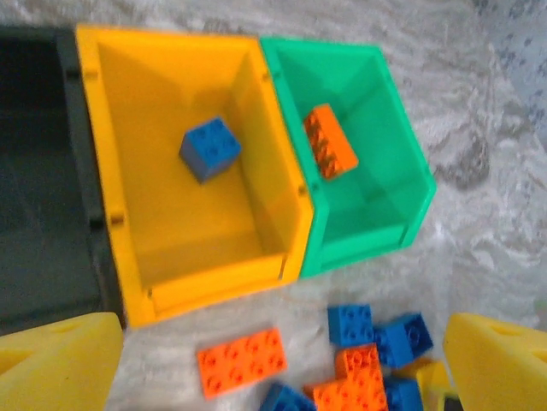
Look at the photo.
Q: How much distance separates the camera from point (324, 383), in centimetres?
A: 26.9 centimetres.
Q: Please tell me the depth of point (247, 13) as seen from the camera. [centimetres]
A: 35.8 centimetres.
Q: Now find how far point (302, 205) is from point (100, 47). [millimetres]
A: 160 millimetres.
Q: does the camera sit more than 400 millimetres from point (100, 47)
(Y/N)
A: N.
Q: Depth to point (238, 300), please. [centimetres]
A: 26.5 centimetres.
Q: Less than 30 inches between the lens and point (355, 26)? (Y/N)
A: Y.
